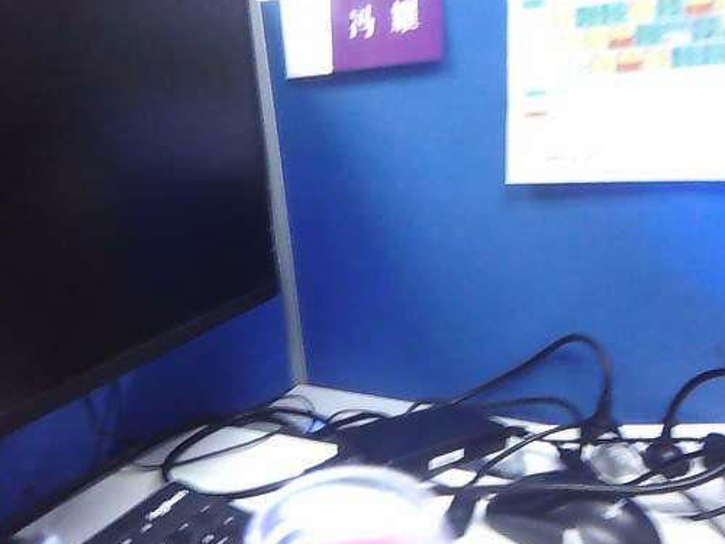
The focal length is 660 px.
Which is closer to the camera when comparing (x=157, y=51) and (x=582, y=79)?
(x=157, y=51)

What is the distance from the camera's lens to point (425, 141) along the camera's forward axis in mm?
641

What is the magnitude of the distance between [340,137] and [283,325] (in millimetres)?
233

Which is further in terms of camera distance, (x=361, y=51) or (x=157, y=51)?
(x=361, y=51)

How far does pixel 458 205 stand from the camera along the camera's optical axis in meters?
0.639

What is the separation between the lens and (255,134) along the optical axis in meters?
0.482

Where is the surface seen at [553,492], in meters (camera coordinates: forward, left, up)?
(0.401, -0.116, -0.134)

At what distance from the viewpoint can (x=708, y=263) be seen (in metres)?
0.536

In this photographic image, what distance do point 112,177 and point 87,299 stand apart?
0.226ft

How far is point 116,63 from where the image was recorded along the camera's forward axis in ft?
1.203

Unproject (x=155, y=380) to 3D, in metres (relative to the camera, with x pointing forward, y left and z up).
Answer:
(0.606, 0.189, -0.100)

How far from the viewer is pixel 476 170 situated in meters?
0.621

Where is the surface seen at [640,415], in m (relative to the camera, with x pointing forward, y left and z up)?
(0.598, -0.253, -0.131)

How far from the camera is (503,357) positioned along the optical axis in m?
0.656

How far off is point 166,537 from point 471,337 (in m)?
0.365

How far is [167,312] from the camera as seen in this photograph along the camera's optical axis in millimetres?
420

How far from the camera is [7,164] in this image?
317 millimetres

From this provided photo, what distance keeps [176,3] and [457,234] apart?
13.57 inches

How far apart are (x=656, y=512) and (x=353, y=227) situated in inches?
15.96

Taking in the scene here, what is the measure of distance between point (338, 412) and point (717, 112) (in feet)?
1.536

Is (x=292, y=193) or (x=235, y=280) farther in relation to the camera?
(x=292, y=193)
